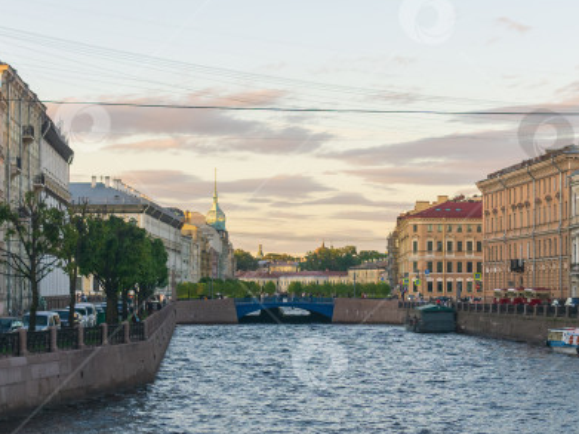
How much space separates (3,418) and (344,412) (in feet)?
35.7

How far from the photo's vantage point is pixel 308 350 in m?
78.5

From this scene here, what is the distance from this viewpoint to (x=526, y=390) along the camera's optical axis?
4455cm

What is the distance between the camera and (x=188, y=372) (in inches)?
2209

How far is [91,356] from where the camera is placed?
4048cm

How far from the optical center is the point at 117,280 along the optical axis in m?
73.5

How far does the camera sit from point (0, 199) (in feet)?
253

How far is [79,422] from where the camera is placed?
33.7 metres

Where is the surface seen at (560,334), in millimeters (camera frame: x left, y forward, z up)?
(-16706, 69481, -7208)

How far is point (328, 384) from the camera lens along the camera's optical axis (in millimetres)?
48581

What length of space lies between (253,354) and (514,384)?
28.4 meters

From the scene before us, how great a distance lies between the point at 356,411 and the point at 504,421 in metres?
5.69

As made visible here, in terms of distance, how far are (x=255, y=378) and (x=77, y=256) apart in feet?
66.2

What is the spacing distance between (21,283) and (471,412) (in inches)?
1808

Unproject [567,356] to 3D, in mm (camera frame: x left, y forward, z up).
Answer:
(-15922, 64368, -7963)

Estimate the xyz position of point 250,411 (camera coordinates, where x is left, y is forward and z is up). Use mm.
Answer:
(1280, 38307, -6468)

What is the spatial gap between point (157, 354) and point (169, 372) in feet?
3.58

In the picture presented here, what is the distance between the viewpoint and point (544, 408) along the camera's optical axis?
3761 centimetres
